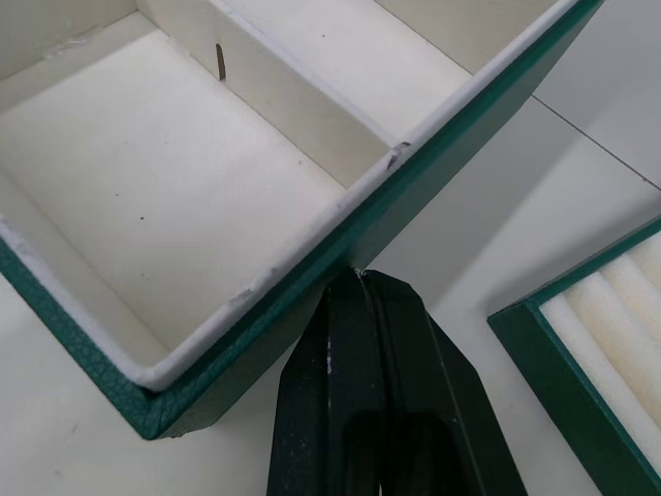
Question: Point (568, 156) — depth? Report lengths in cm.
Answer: It's about 16.4 centimeters away.

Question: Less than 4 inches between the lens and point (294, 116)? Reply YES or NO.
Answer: NO

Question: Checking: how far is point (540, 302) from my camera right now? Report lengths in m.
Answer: I'd estimate 0.114 meters.

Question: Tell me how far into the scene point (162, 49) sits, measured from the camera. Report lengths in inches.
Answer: The camera is 6.3 inches from point (162, 49).

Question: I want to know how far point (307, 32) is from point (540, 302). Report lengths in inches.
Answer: approx 5.5 inches

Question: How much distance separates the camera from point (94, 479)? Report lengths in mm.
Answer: Roughly 103 millimeters.

